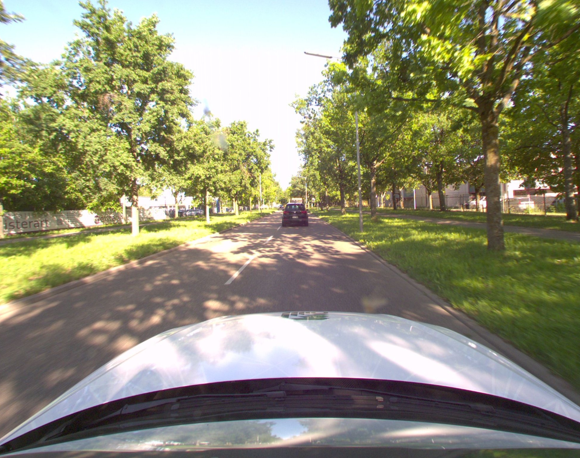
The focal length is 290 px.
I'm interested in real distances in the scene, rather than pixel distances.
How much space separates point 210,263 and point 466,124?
390 inches

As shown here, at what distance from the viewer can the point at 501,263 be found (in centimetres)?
602

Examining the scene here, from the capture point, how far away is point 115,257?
30.0ft

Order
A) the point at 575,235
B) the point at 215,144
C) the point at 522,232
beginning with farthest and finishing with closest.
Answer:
the point at 215,144
the point at 522,232
the point at 575,235

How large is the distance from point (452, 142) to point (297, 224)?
38.1ft

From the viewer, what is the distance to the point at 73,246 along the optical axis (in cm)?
1224

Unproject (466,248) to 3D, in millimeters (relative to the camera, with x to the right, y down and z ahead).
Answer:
(4793, 502, 7662)

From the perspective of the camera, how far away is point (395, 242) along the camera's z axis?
9.23 m

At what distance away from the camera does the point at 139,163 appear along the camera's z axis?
46.5 ft

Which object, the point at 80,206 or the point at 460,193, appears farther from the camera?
the point at 460,193

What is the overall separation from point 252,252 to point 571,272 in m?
7.80

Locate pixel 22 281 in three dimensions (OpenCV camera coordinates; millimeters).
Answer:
(-5836, 1108, 6680)

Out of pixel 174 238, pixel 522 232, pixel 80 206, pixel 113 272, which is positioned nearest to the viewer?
pixel 113 272

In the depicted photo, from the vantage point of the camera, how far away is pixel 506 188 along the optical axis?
41.0 meters

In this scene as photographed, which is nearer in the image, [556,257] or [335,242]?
[556,257]

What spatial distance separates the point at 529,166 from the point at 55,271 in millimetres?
23617

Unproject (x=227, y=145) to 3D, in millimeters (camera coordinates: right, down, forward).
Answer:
(-5285, -7100, 24265)

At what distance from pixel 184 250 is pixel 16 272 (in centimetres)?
462

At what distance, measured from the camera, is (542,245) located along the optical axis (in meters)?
7.11

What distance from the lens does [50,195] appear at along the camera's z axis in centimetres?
2428

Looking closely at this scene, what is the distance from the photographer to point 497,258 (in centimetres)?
641

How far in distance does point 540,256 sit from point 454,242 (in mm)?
2508

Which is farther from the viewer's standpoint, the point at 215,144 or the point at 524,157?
the point at 215,144
